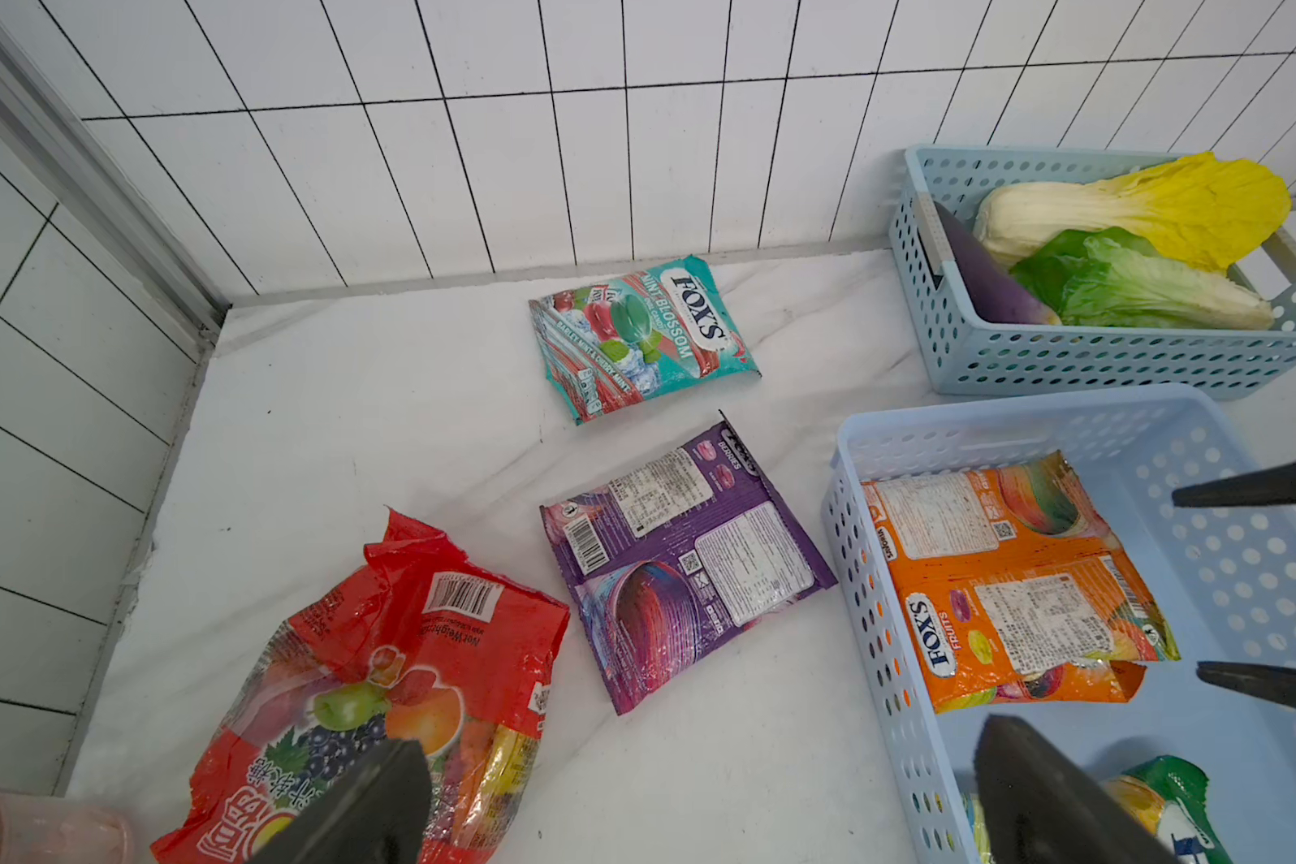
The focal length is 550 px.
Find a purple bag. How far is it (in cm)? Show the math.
Position in the image: (683, 550)
Opposite edges: (622, 476), (724, 641)
Size in the image = sqrt((724 - 622)**2 + (641 - 476)**2) = 194 px
Physical size ~ 11.7 cm
Depth = focal length * physical size / size in the image = 550 * 11.7 / 194 = 33.2 cm
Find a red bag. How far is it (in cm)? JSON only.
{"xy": [418, 655], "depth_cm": 28.1}
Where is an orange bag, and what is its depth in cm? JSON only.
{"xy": [1030, 611], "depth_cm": 31.5}
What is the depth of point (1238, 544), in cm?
32.8
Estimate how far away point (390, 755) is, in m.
0.093
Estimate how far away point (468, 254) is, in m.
0.495
